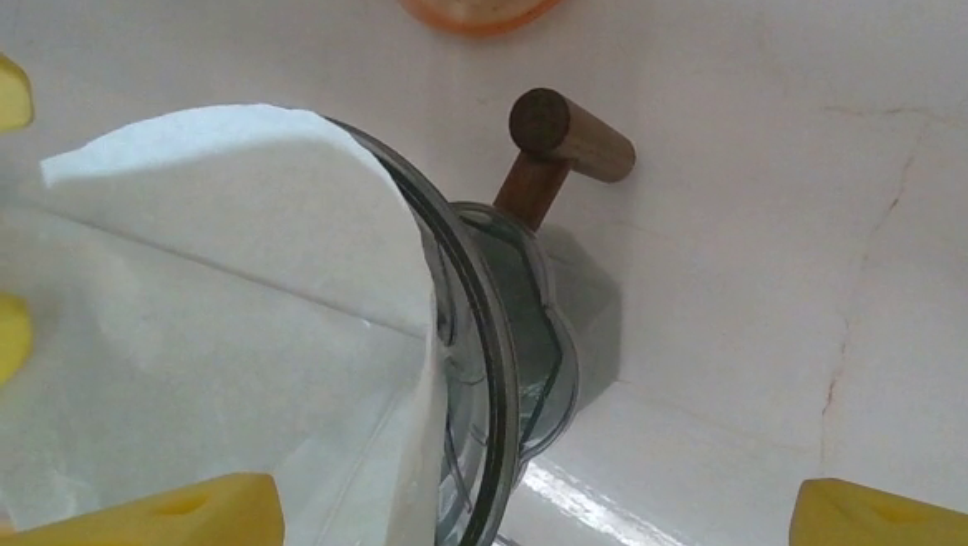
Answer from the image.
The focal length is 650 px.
- How would the gripper need to translate, in its own coordinates, for its tips to touch the thin white coffee filter?
- Reaching the thin white coffee filter means the fingers travel 0.077 m left, 0.021 m up and 0.050 m forward.
- How much should the hand move in the plane normal to the approach direction to point right at the wooden handle near (557, 135)?
- To line the gripper up with the wooden handle near (557, 135), it should move 0.006 m right and 0.025 m up.
- How far away does the wooden handle near (557, 135) sit from the point where this was shot?
- The range from the camera to the wooden handle near (557, 135) is 0.185 m.
